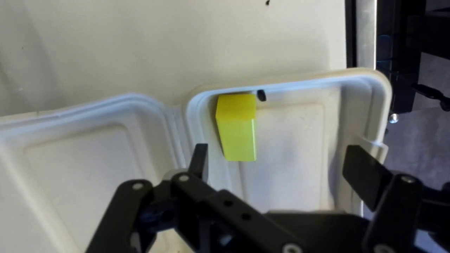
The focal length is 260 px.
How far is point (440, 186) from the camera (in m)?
1.217
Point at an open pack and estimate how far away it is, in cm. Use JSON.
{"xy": [291, 140], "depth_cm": 22.6}
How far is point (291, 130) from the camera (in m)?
0.222
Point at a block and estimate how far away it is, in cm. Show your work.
Location: (238, 128)
Endpoints: (217, 127), (255, 127)
Size in pixels = 255 − 217 = 38 px
Real size ≈ 2.9 cm
Distance from the camera = focal length × real size / size in pixels = 260 × 2.9 / 38 = 19.8 cm
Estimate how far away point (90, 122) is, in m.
0.212
